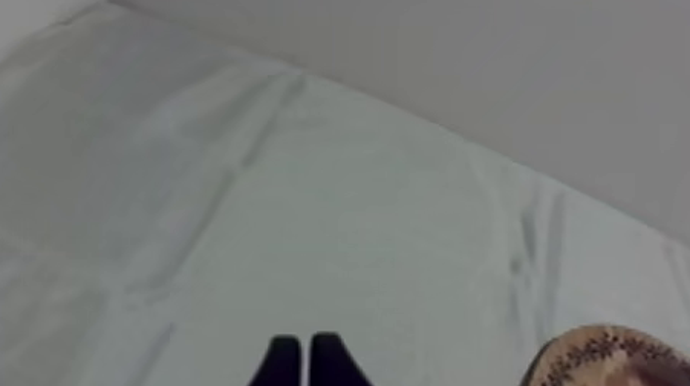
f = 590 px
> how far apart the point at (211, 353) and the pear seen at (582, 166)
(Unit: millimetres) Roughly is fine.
Pear not found
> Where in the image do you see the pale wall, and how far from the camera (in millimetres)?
(467, 49), 603mm
